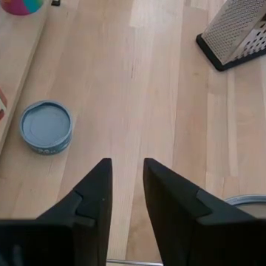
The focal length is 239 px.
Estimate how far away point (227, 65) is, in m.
0.386
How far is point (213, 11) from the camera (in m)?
0.445
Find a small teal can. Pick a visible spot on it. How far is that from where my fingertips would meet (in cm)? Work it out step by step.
Where the fingertips would meet: at (129, 173), depth ≈ 10.9 cm
Small teal can: at (46, 127), depth ≈ 30.0 cm
Forward = object depth − fingertip depth = 30.0 − 10.9 = 19.1 cm
Right of the fingertips ≈ -8.6 cm
Down from the fingertips ≈ -2.5 cm
Total distance = √(forward² + right² + down²) = √(19.1² + (-8.6)² + (-2.5)²) = 21.1 cm
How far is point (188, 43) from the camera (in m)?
0.407
